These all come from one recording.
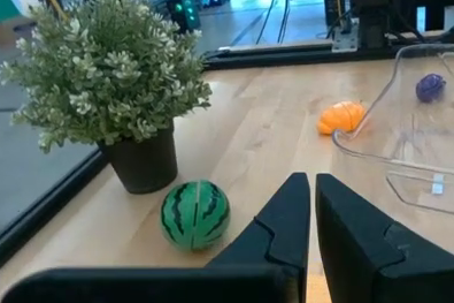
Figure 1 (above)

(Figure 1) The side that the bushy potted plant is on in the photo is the left.
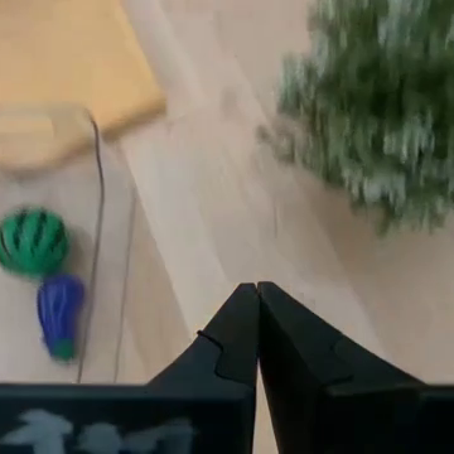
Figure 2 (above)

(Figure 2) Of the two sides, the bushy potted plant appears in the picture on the right.
